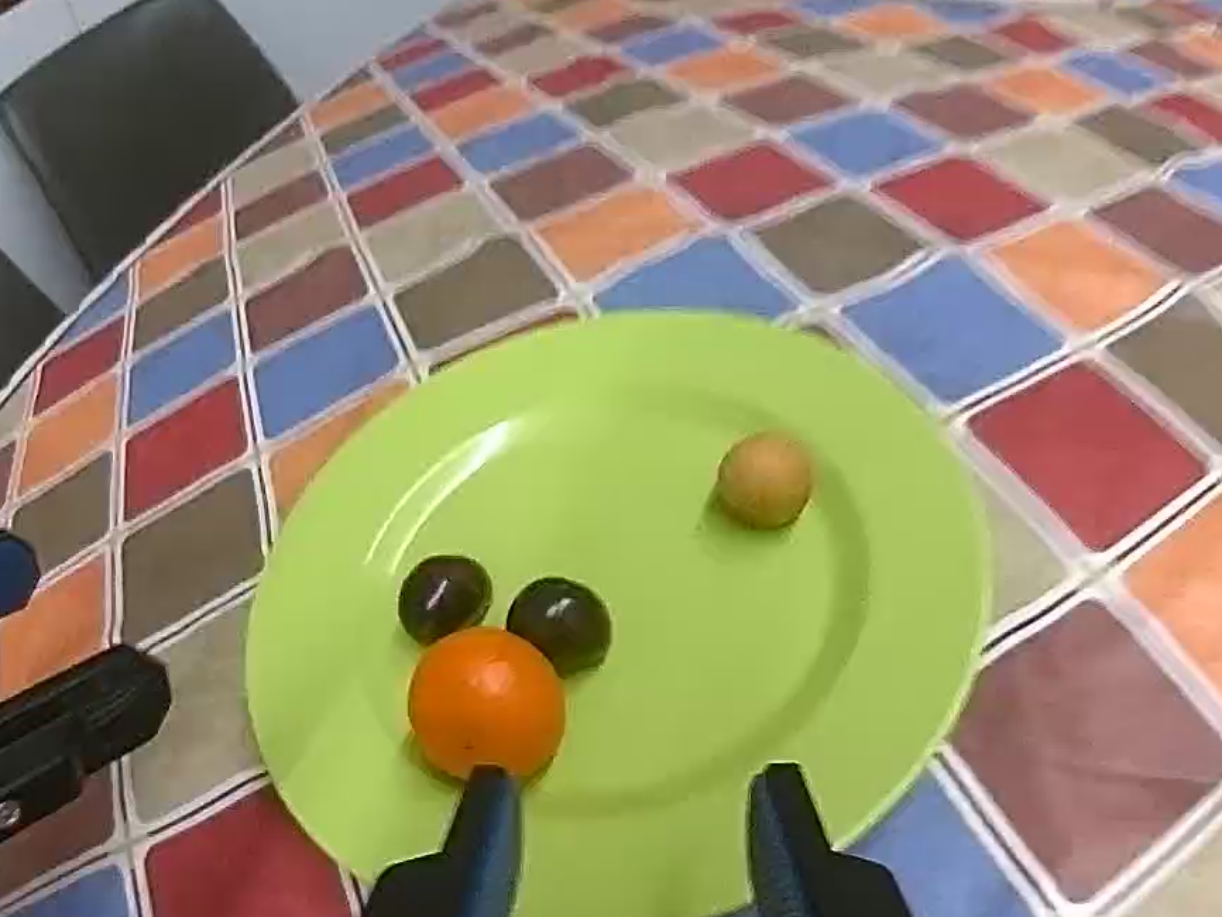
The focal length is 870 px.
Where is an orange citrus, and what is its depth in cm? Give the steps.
Position in the image: (483, 693)
Edge pixels: (407, 702), (563, 702)
Size in pixels = 563 − 407 = 156 px
Real size ≈ 3.9 cm
Distance from the camera = focal length × real size / size in pixels = 870 × 3.9 / 156 = 21.8 cm
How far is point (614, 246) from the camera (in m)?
0.383
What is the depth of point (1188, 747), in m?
0.194
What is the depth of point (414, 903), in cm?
8.7
